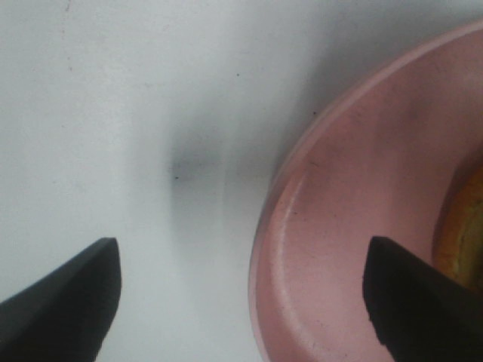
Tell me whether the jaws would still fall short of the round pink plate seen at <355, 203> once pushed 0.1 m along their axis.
no
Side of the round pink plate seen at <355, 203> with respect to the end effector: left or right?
right
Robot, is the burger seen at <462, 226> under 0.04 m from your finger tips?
no
